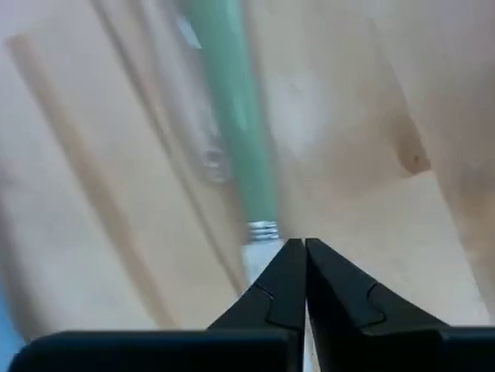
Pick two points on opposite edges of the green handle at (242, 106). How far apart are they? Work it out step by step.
Physical span ≈ 1.7 cm
Opposite edges: (216, 113), (260, 102)
Span in the image = sqrt((260 - 216)^2 + (113 - 102)^2) = 45 px
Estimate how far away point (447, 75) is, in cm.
11.2
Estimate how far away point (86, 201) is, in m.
0.153
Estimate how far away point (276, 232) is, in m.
0.135
